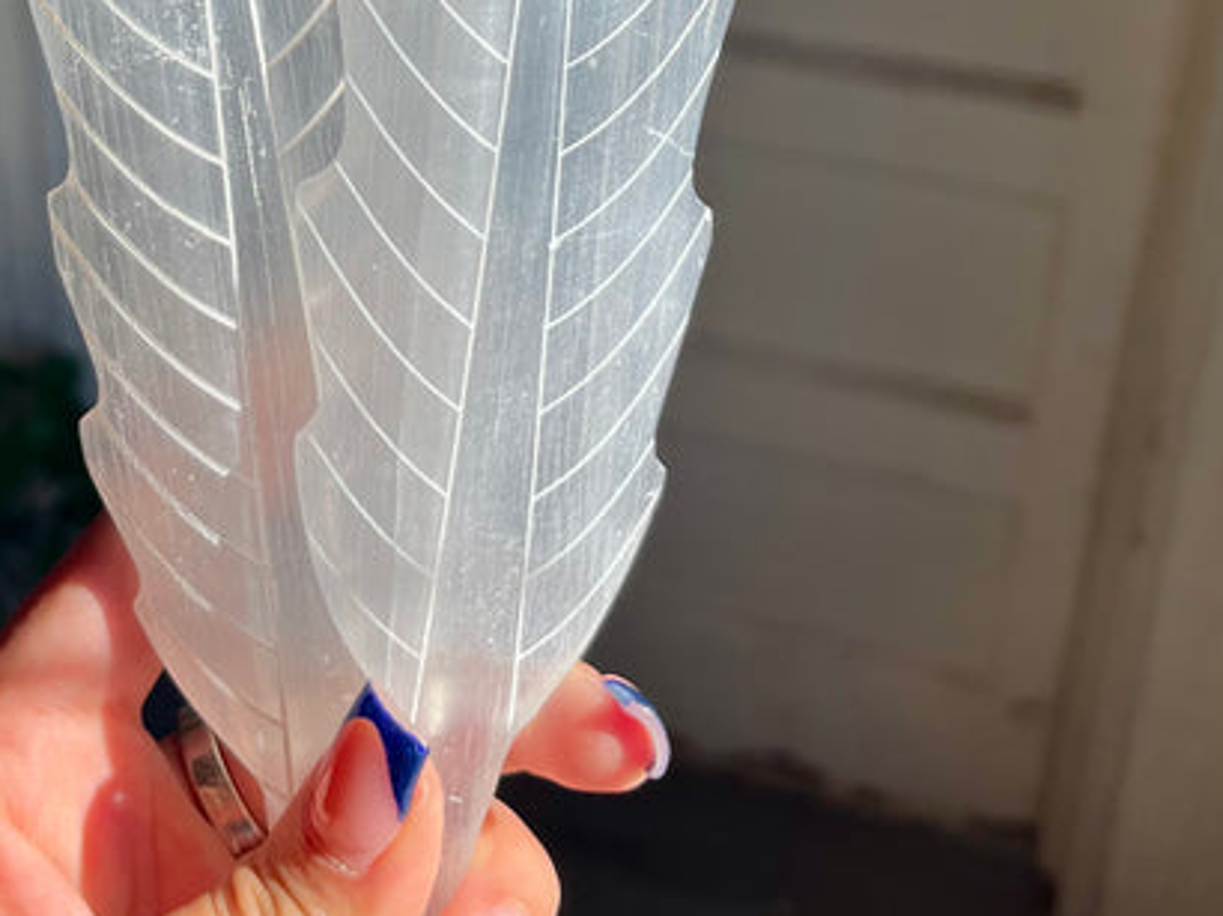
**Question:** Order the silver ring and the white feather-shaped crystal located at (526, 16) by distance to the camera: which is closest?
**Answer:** The white feather-shaped crystal.

